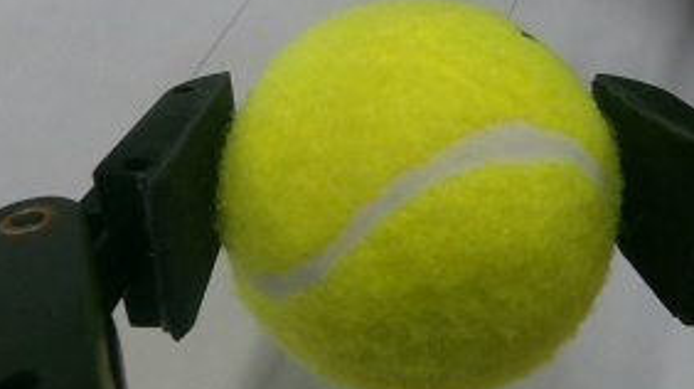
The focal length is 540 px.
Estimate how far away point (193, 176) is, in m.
0.089
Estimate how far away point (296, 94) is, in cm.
8.4
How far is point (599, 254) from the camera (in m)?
0.084
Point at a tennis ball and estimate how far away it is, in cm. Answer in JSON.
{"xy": [417, 200], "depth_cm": 7.4}
